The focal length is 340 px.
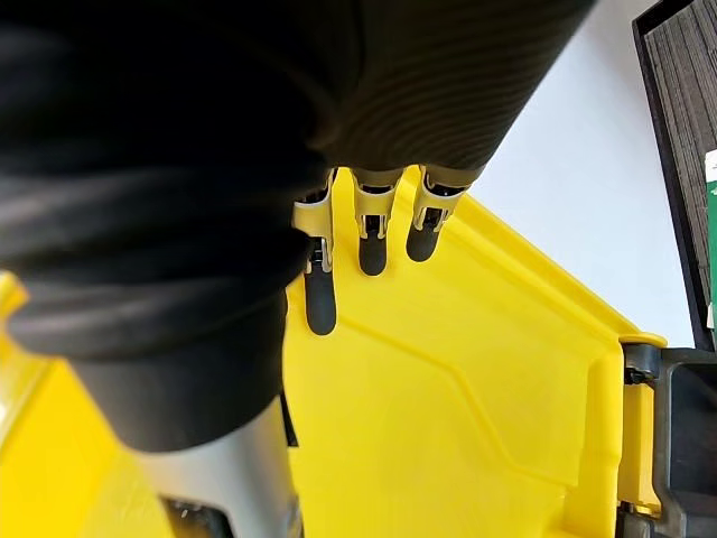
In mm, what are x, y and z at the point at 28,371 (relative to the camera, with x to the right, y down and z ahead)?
(-106, 30, 111)

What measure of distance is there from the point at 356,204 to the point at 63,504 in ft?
0.491

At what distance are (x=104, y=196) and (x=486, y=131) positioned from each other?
0.072 meters

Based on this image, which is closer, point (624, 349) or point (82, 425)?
point (82, 425)

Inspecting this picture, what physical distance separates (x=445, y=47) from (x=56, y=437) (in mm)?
157

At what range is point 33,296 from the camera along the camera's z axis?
0.046 m

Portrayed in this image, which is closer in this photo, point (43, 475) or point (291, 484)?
point (291, 484)

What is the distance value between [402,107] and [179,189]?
0.043m

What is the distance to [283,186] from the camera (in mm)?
53

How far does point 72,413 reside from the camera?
0.380 feet

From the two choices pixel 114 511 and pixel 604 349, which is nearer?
pixel 114 511

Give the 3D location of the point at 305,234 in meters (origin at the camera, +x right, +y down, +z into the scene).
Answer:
(-0.008, -0.009, 0.064)

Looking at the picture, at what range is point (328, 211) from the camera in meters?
0.128

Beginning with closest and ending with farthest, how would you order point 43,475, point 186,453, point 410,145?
point 186,453 → point 410,145 → point 43,475

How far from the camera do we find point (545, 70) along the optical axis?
0.199 ft

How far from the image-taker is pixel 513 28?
0.049m

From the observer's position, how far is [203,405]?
5.3cm

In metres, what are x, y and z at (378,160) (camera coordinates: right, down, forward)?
(0.007, -0.029, 0.081)

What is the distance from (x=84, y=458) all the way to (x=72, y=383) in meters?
0.026

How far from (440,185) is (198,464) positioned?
3.80 inches

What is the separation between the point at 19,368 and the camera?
110mm

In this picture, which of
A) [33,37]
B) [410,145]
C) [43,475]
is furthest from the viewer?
[43,475]

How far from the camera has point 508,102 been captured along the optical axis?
6.5cm
